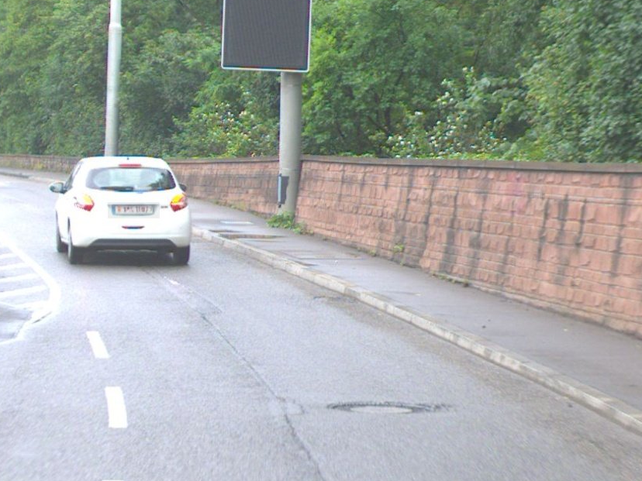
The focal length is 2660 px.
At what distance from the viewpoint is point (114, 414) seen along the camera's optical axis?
1913cm

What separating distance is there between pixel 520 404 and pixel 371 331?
7038 mm

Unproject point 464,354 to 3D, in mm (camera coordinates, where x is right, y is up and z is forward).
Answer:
(1332, -1049, 24664)

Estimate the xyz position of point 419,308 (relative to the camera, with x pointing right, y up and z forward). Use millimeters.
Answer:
(1070, -741, 28880)

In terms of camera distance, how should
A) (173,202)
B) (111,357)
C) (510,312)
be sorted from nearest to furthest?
(111,357) < (510,312) < (173,202)

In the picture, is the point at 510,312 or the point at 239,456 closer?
the point at 239,456

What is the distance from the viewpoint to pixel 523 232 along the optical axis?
3001 cm

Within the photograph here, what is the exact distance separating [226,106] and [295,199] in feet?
55.4

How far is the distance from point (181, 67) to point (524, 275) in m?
44.9

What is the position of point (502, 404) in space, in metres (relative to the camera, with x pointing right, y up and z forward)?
(1.39, -1.25, 20.31)

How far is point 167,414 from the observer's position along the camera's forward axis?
1912 centimetres

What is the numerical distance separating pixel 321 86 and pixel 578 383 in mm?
24741

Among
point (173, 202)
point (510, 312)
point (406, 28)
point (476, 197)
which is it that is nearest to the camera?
point (510, 312)

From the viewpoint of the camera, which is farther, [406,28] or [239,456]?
[406,28]

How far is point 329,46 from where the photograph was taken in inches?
1754

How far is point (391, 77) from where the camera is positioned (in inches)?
2009

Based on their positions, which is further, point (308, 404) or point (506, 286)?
point (506, 286)

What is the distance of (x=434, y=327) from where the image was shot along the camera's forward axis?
2687cm

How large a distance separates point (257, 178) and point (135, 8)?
27326 millimetres

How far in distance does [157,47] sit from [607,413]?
5733 centimetres

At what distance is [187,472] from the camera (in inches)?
621

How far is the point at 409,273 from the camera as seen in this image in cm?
3445

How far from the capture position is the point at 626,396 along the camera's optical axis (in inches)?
787
